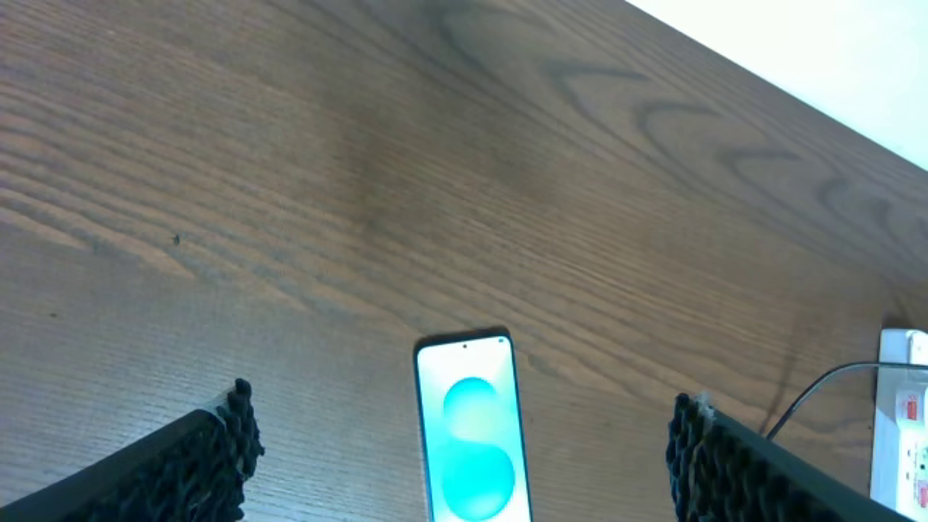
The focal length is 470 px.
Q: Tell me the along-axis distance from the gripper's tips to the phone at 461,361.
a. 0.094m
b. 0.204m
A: b
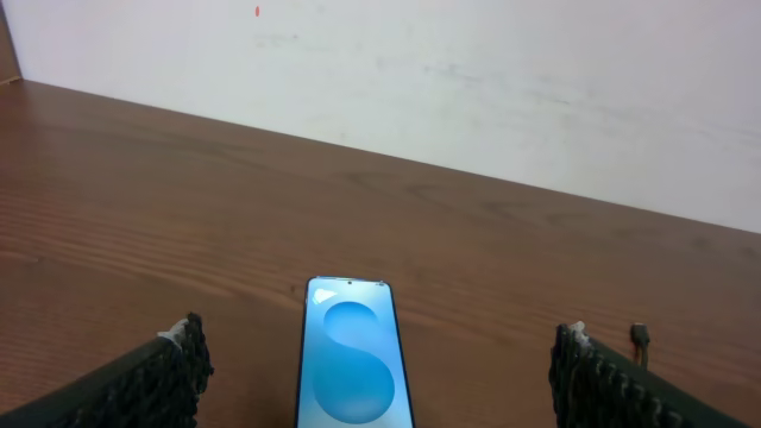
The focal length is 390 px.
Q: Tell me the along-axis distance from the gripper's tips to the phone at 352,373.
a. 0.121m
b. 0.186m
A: a
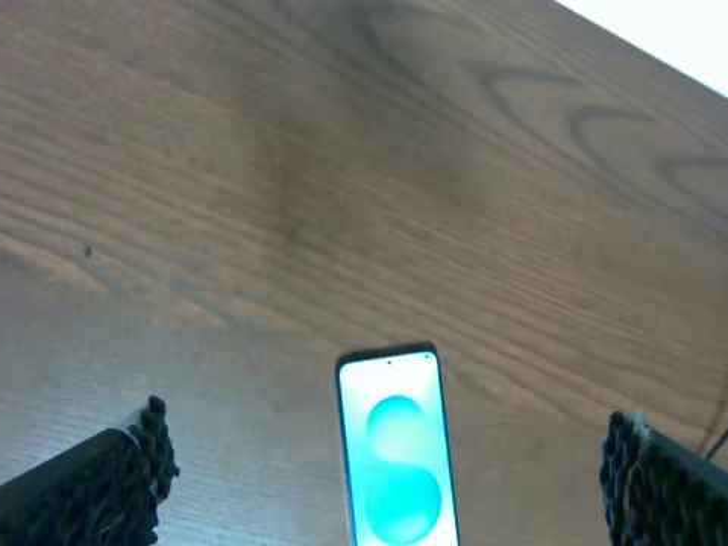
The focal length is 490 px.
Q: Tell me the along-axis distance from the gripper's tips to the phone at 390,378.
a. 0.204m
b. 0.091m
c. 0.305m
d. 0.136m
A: a
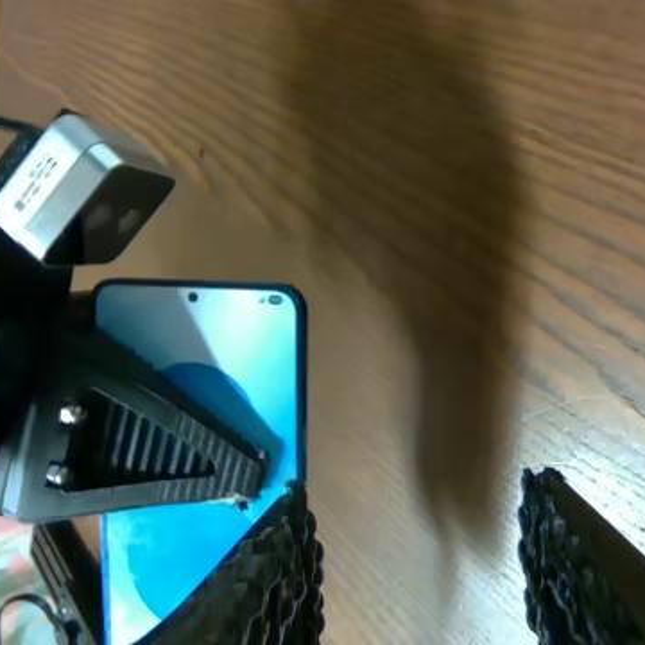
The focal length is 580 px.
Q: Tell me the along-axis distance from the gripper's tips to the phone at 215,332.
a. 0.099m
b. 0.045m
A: a
